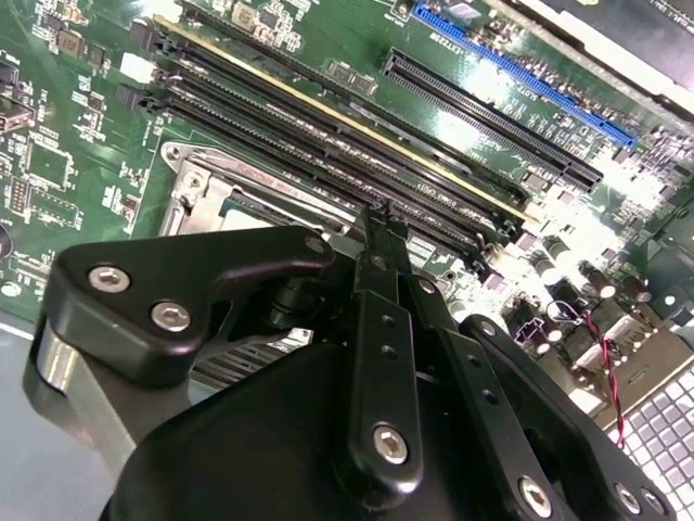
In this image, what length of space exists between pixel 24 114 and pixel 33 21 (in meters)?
0.03

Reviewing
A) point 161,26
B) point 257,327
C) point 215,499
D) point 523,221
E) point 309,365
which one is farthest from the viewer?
point 523,221

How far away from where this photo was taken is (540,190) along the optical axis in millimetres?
168

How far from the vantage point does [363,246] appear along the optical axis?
0.460 feet

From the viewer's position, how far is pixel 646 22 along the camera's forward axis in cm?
8.1

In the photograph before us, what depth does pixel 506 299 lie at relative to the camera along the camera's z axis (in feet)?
0.64

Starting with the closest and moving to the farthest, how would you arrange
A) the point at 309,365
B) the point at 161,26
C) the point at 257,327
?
1. the point at 309,365
2. the point at 257,327
3. the point at 161,26

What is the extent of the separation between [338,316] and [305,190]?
0.262ft

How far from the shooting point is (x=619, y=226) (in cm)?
17.5

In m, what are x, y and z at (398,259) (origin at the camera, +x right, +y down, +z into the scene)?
(0.017, 0.001, 0.135)

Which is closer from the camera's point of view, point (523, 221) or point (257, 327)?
point (257, 327)

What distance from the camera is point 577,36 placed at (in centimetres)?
8.2

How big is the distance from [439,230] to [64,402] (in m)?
0.14

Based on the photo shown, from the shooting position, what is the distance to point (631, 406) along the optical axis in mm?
174

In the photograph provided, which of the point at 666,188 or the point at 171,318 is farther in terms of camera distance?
the point at 666,188

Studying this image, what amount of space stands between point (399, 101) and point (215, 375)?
0.16m

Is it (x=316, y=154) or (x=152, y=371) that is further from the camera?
(x=316, y=154)

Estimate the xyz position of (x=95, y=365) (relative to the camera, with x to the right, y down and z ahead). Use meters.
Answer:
(-0.040, 0.017, 0.068)

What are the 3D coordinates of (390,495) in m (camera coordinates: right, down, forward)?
(0.006, 0.033, 0.059)

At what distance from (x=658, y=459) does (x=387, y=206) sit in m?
0.14

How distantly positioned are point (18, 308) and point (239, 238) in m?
0.18

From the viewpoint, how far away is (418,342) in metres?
0.11

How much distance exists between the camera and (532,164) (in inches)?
6.40
